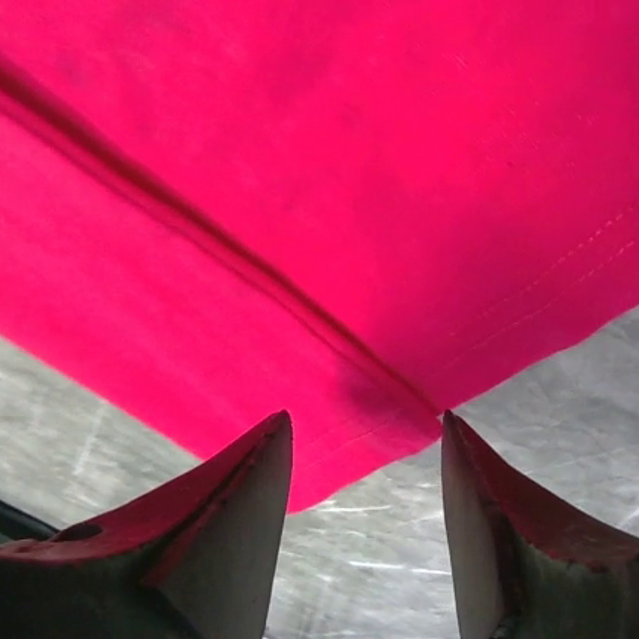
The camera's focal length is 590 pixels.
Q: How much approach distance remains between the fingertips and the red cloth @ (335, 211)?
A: 1.1 inches
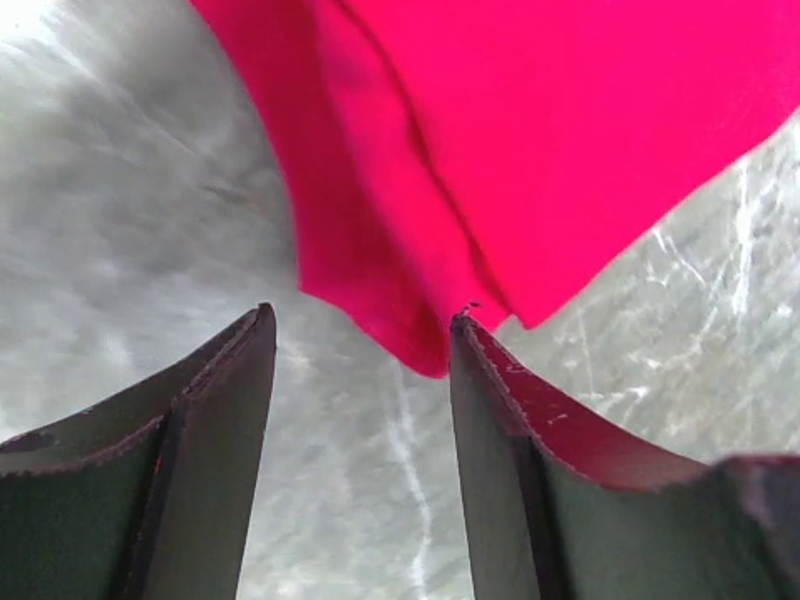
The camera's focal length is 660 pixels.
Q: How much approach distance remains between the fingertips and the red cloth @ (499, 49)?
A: 2.5 inches
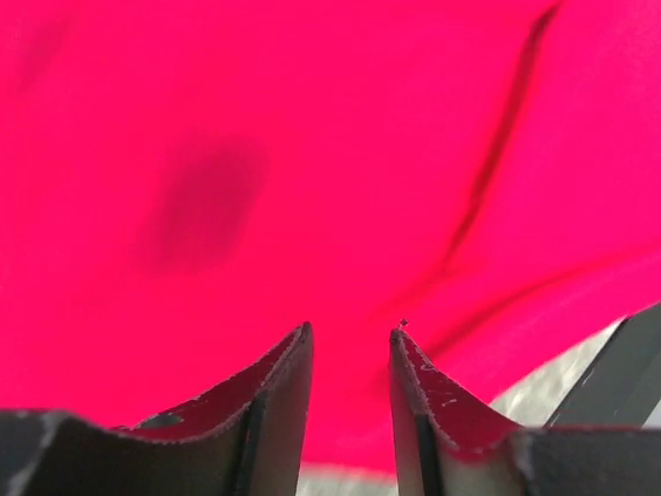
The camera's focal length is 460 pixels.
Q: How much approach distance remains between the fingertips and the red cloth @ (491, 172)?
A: 7.4 inches
